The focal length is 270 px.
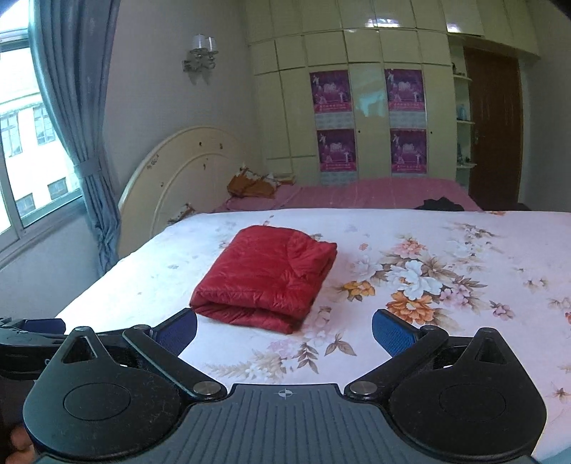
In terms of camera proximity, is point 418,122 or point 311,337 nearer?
point 311,337

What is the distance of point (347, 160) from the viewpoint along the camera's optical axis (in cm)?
250.7

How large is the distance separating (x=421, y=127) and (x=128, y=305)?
2677 mm

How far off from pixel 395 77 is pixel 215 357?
2674 mm

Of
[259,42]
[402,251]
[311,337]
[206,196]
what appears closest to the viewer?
[311,337]

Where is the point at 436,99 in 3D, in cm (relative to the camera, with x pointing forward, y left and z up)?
(196.2, -145.8, 143.4)

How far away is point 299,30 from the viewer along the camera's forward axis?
196.4cm

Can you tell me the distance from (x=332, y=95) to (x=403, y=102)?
695 millimetres

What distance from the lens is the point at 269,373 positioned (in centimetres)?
32.6

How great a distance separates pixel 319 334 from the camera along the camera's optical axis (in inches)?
15.09

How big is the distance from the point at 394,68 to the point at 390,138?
0.721m

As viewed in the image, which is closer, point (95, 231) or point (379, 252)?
point (379, 252)

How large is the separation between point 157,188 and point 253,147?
135.8cm

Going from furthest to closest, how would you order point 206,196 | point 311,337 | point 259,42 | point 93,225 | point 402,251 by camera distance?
1. point 259,42
2. point 206,196
3. point 93,225
4. point 402,251
5. point 311,337

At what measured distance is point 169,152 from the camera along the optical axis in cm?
132.7

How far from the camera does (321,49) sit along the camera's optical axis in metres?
2.028

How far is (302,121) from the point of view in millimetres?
2438

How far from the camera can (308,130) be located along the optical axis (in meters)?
2.469

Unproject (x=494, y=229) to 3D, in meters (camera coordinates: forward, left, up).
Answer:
(0.586, -0.600, 0.052)

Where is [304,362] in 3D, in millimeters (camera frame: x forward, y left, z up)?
(338, -26, -157)

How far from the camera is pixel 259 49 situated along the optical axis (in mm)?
2145

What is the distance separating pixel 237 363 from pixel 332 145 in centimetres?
249.8

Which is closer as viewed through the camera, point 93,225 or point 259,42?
point 93,225
